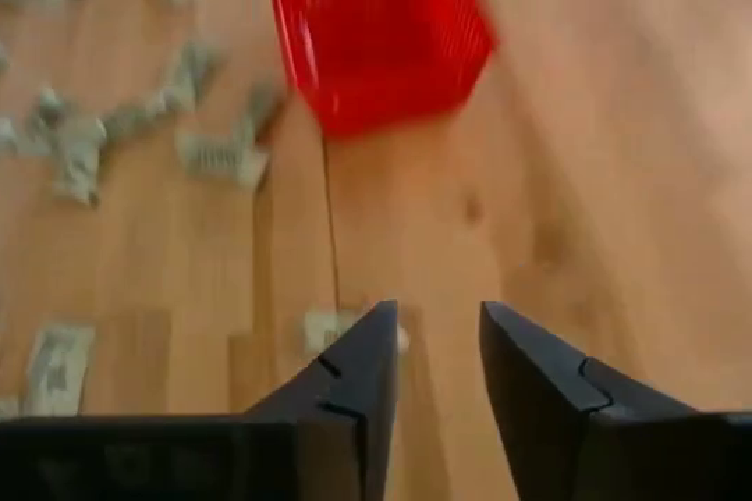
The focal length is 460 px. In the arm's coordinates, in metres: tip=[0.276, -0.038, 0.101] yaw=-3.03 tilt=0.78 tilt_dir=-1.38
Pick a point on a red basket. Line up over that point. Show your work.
Red basket: pixel (385, 56)
Where the gripper would land: (448, 388)
Error right in the image ≈ -0.033 m
Error up in the image ≈ 0.213 m
Image right, in the arm's axes = (cos(yaw), sin(yaw)) = (cos(-3.03), sin(-3.03)) = (-0.994, -0.111)
Image up, in the arm's axes = (-sin(yaw), cos(yaw)) = (0.111, -0.994)
Move = error right × image right + error up × image up = -0.033 × (-0.994, -0.111) + 0.213 × (0.111, -0.994) = (0.056, -0.208) m
New position = tip + move = (0.276, -0.038) + (0.056, -0.208) = (0.332, -0.246) m
Distance to move = √(0.056² + (-0.208)²) = 0.215 m
Lined up before moving (within 0.02 m)? 0.215 ≥ 0.02, so no
